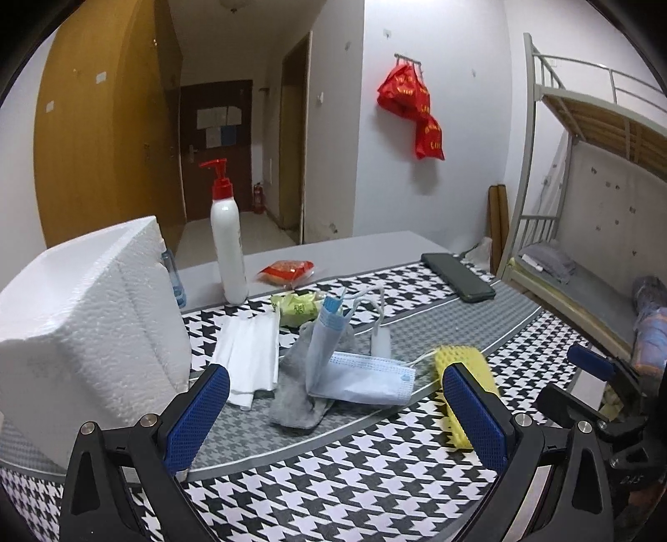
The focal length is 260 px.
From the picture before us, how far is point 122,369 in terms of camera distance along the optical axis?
0.326ft

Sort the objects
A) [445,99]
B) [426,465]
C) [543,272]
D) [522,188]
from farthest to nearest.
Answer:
1. [445,99]
2. [543,272]
3. [522,188]
4. [426,465]

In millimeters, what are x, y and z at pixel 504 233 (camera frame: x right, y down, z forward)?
(1542, -519, 1940)

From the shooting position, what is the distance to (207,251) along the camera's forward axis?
2.335m

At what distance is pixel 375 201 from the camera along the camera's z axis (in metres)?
1.411

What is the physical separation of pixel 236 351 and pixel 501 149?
2.472 meters

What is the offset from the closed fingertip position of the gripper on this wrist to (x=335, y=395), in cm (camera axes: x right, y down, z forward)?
(0.1, 5.5, 7.5)

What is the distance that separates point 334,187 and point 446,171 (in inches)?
31.20

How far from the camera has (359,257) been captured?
0.498 meters

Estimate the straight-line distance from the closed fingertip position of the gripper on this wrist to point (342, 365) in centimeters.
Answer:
10.0

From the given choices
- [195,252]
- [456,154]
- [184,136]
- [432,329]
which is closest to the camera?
[432,329]

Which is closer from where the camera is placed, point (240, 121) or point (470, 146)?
point (470, 146)

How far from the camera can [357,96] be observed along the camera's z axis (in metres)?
1.076

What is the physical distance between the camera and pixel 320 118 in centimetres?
149.5

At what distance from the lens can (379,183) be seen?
1.358 metres

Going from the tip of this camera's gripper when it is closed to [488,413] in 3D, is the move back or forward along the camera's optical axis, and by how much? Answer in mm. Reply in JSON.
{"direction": "back", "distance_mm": 61}

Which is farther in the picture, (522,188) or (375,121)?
(375,121)

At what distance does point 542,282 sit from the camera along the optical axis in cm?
105.2

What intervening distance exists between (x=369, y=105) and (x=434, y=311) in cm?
124.9

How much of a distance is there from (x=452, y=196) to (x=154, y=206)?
2.281 metres

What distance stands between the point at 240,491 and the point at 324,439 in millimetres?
85

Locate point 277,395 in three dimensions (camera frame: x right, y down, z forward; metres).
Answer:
(-0.052, 0.095, 0.214)

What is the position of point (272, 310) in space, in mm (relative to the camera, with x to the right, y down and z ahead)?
(-85, 28, 340)

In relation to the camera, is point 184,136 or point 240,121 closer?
point 184,136

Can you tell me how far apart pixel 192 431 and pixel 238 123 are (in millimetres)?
3884

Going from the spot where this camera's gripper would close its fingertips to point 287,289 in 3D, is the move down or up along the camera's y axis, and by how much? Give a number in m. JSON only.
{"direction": "up", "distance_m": 0.036}

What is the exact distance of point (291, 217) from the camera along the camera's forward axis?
110.83 inches
